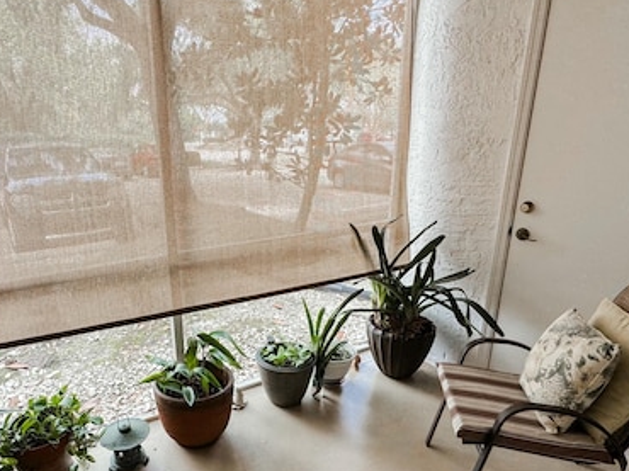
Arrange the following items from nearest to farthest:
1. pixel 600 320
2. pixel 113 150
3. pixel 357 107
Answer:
pixel 113 150 → pixel 600 320 → pixel 357 107

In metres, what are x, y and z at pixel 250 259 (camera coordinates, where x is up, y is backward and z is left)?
(-0.12, -2.00, 0.31)

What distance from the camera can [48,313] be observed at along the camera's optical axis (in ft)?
4.83

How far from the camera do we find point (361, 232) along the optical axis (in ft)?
7.86

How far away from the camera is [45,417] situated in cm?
149

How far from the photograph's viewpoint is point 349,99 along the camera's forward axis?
7.12ft

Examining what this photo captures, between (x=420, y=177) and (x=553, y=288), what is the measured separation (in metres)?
0.87

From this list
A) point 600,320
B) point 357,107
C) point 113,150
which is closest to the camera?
point 113,150

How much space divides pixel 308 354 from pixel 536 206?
49.8 inches

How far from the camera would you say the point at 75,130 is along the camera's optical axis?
1434 millimetres

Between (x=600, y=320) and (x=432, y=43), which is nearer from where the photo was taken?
(x=600, y=320)

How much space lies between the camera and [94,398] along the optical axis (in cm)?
189

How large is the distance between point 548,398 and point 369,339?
98cm

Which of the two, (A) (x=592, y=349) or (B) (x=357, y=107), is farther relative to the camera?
(B) (x=357, y=107)

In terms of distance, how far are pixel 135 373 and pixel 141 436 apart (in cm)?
50

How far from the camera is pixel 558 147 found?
210cm

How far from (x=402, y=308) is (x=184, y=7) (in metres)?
1.71

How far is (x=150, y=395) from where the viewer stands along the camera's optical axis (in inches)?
80.9

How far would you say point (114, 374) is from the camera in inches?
78.0

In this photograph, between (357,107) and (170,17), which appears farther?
(357,107)

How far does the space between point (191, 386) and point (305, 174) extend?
3.64ft

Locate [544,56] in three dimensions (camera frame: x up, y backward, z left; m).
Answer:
(0.74, -2.11, -0.95)

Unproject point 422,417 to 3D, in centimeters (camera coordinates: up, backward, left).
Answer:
(-92, -218, -52)
